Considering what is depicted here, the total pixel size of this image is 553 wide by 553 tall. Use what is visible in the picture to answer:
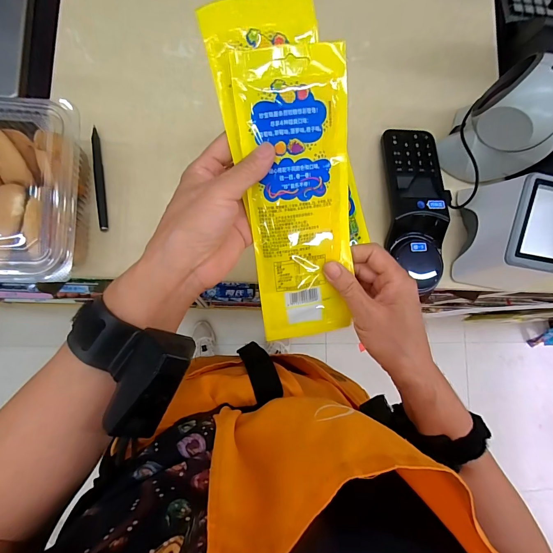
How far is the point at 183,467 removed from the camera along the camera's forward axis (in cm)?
21.4

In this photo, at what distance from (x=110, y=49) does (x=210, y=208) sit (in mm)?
354

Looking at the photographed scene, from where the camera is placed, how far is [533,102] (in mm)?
351

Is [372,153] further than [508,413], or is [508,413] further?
[508,413]

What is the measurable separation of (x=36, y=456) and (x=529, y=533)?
0.38 m

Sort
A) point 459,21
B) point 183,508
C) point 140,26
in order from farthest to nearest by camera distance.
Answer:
point 459,21
point 140,26
point 183,508

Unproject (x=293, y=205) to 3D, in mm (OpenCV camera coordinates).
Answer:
(14, -59, 270)

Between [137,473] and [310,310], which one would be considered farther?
[310,310]

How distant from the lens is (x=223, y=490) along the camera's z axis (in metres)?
0.19

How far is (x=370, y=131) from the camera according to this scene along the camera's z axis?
45.1 cm

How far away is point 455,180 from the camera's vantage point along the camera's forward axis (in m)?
0.47

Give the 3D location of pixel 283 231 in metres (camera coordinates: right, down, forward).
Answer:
(0.006, -0.038, 0.278)

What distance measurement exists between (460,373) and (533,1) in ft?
4.06

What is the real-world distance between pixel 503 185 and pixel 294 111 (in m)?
0.29

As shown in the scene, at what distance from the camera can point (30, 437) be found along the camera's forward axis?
207mm

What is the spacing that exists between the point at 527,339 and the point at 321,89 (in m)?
1.61

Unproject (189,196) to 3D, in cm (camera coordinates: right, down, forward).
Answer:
(-6.0, -5.5, 22.5)

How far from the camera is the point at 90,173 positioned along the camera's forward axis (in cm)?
39.0

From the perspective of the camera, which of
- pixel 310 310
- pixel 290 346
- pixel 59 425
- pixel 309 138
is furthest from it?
pixel 290 346

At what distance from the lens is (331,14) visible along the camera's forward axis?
1.530 ft

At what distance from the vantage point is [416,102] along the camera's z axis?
474mm

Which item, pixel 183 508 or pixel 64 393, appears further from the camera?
pixel 64 393

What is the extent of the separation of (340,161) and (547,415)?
1700 millimetres
